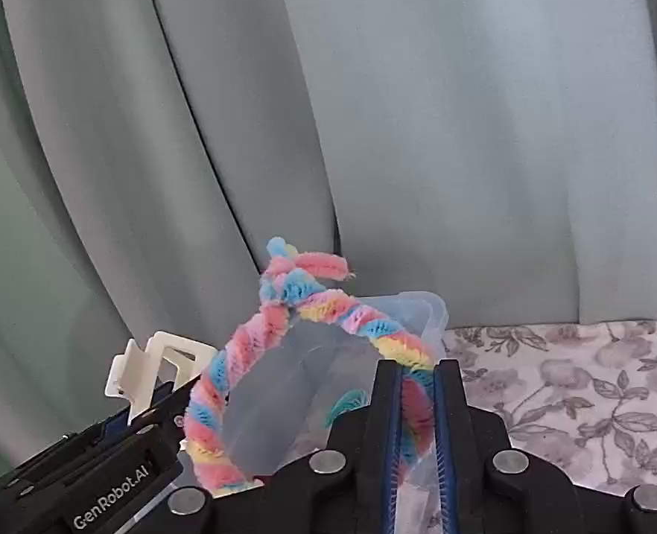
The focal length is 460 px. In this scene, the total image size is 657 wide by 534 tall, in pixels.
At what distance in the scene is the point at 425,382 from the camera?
122mm

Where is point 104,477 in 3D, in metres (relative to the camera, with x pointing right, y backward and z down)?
(-0.071, -0.118, 0.064)

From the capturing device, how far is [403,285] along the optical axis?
1.835 feet

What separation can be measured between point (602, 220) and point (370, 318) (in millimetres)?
350

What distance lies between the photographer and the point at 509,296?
520mm

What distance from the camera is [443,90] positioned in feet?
1.241

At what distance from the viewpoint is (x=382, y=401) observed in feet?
0.329

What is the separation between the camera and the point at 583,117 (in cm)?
32.6

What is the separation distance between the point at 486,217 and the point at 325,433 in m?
0.326

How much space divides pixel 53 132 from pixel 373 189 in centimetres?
33.5

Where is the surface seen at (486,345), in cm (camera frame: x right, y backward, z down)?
(20.1, -55.8, 10.3)

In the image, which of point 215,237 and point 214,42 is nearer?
point 214,42

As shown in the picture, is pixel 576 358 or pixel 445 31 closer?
pixel 445 31

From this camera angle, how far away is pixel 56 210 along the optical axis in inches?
16.81

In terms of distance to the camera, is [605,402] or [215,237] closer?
[605,402]

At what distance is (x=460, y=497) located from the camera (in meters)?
0.070

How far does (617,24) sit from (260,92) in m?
0.350
